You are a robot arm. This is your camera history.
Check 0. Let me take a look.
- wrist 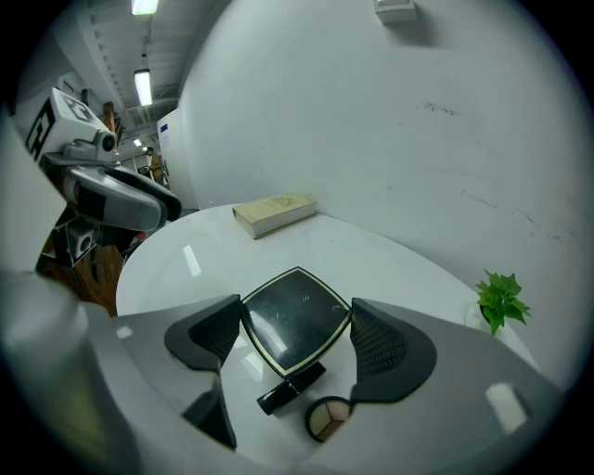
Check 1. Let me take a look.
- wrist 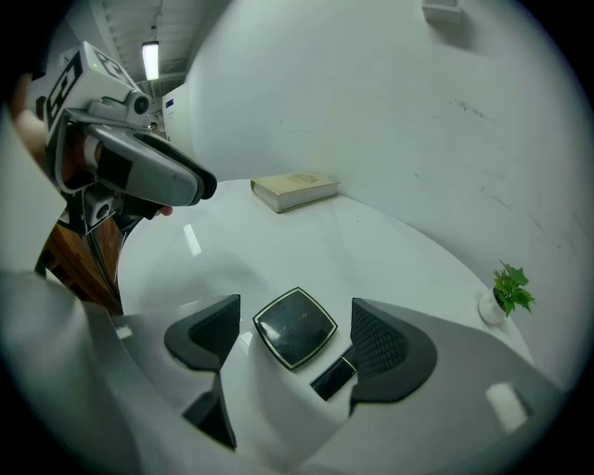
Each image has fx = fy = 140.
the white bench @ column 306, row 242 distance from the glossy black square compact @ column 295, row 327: 15.1 cm.
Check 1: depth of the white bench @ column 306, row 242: 25.2 cm.
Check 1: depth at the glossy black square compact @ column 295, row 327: 12.2 cm.
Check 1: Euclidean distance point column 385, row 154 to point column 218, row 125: 125.8 cm.
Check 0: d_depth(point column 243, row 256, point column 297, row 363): 22.3 cm.
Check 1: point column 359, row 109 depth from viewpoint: 28.1 cm.
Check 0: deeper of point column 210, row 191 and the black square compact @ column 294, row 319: Point column 210, row 191.
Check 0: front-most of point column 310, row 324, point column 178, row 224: Point column 310, row 324.
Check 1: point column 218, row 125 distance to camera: 89.1 cm.
